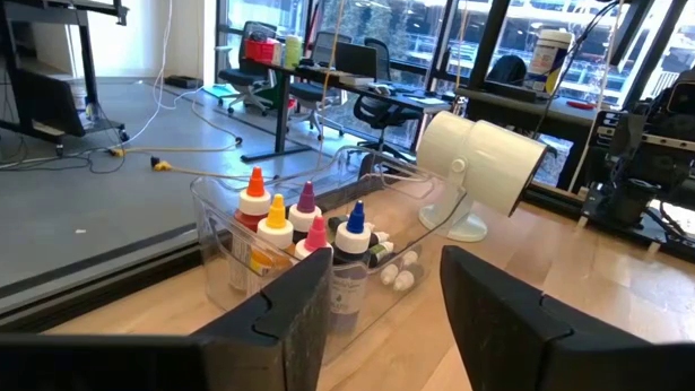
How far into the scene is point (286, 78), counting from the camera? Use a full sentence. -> The range from the camera to point (286, 78) is 292.0cm.
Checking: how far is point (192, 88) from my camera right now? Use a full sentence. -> Seen from the camera, point (192, 88) lies at a depth of 473.5cm.
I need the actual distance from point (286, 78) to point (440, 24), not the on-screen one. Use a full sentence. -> The Euclidean distance from point (286, 78) to point (440, 24) measures 155.4cm.
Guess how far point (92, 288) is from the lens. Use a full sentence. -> The camera is separated from point (92, 288) by 31.1cm.
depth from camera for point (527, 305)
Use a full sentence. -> Looking through the camera, point (527, 305) is about 6.7cm away.
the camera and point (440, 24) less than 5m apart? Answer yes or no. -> Yes.
